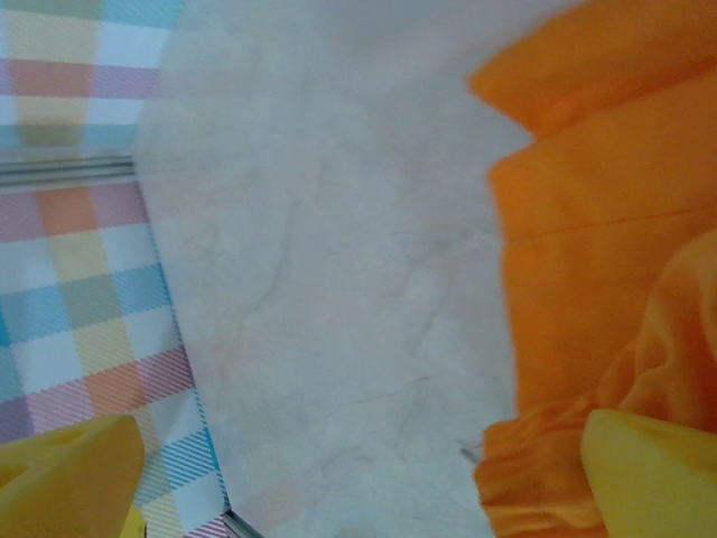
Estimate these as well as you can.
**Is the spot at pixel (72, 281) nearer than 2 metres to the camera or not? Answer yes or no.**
yes

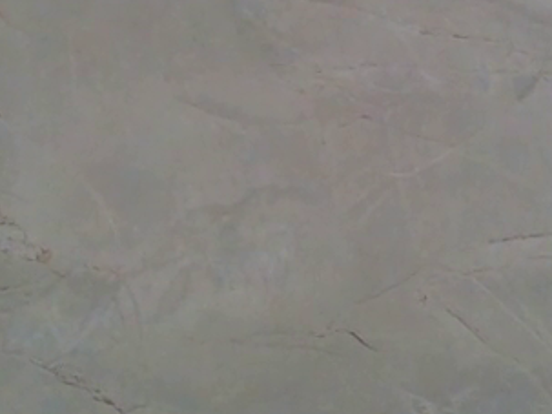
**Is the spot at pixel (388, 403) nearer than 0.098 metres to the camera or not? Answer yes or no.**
no

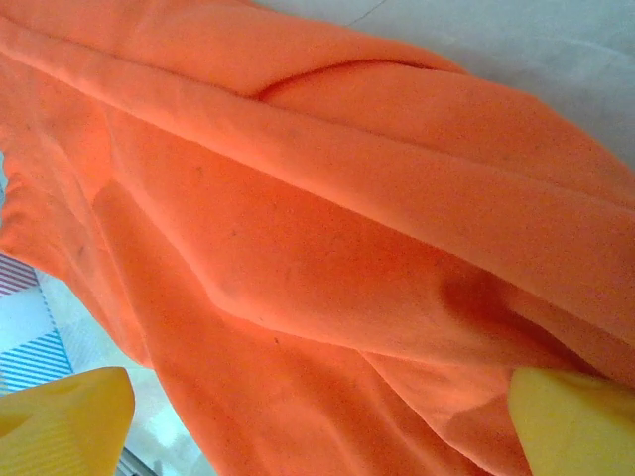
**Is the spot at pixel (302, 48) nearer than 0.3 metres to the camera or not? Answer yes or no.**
yes

